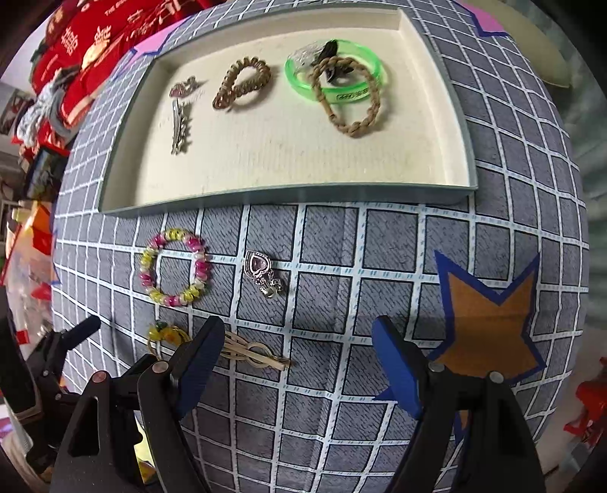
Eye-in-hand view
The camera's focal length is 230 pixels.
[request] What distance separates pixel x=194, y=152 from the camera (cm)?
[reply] approx. 17 cm
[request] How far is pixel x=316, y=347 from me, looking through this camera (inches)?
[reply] approx. 6 in
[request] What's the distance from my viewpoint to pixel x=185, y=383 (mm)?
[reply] approx. 68 mm
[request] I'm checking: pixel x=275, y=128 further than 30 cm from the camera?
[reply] nope
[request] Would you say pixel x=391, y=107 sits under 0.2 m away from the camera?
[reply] yep
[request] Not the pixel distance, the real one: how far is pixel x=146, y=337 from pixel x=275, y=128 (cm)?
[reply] approx. 21 cm
